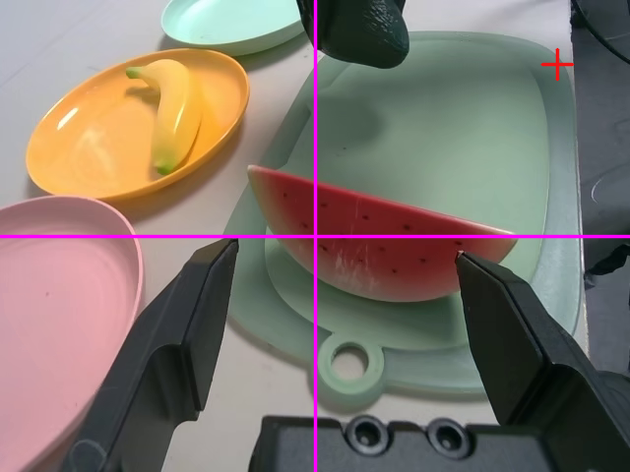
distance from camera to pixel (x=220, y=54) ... 37.5 cm
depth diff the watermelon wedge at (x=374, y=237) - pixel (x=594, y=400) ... 10.6 cm
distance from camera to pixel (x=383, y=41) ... 26.1 cm
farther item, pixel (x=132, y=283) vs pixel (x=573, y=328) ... pixel (x=132, y=283)
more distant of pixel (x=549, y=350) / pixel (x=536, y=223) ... pixel (x=536, y=223)
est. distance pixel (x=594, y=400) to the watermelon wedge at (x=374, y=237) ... 11.3 cm
